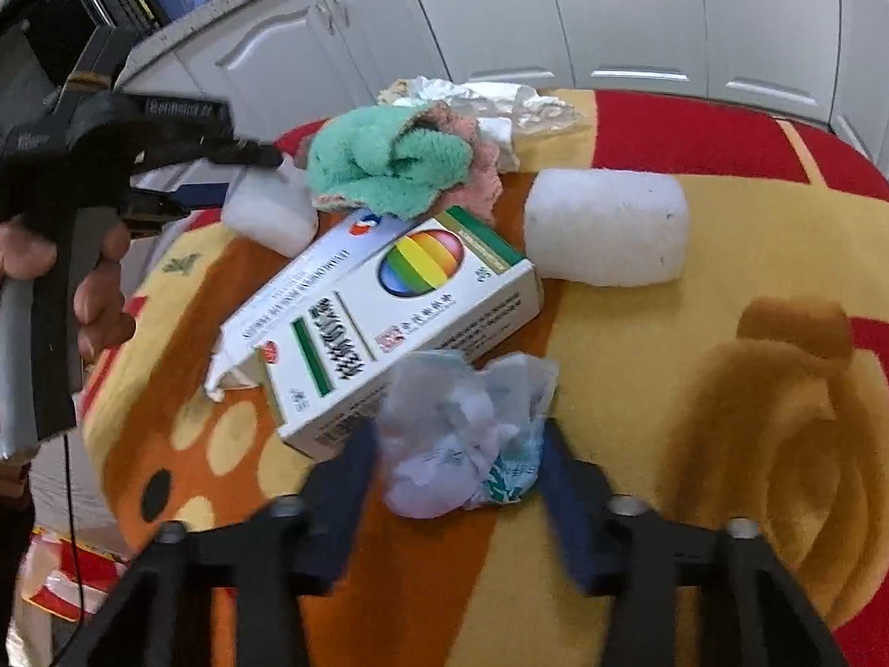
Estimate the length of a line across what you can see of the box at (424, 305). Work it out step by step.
Real size ≈ 10.1 cm
Endpoints: (271, 410), (510, 247)
Size in the image = √((510 − 271)² + (410 − 247)²) = 289 px
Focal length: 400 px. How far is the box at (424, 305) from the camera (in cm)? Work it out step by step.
Depth = focal length × real size ÷ size in the image = 400 × 10.1 ÷ 289 = 14.0 cm
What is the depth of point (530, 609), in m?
0.094
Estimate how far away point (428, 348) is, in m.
0.130
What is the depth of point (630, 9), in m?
0.823
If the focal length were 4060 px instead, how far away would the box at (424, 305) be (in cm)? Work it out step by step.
Depth = focal length × real size ÷ size in the image = 4060 × 10.1 ÷ 289 = 141.9 cm
